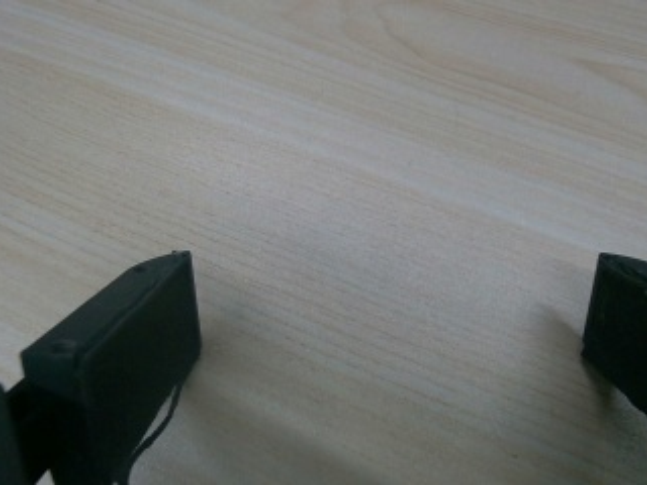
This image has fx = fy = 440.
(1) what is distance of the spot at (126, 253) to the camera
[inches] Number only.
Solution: 4.5
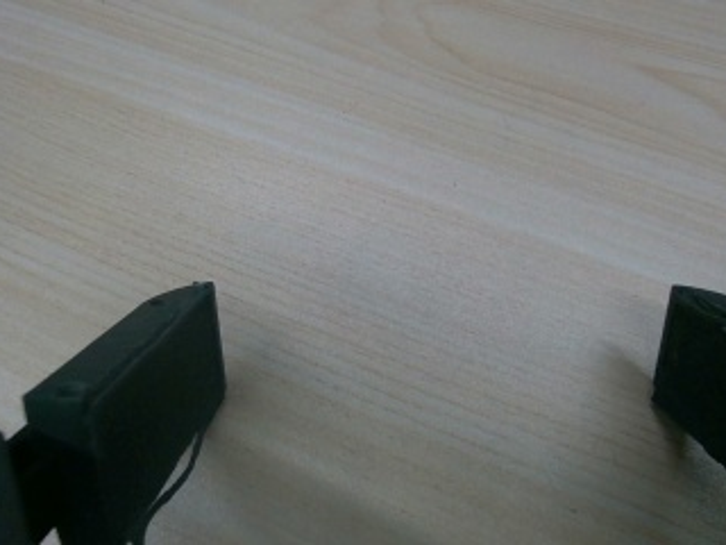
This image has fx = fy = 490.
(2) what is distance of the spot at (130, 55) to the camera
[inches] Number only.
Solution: 6.0
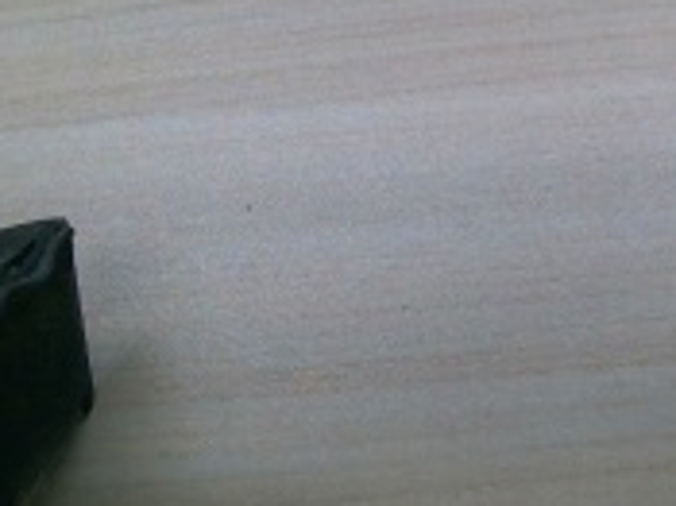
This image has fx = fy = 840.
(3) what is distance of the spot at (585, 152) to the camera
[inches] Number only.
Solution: 4.3
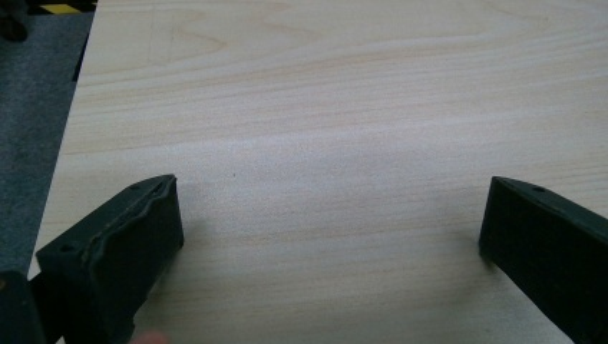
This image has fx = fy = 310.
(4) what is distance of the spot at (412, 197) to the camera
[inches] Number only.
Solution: 4.1
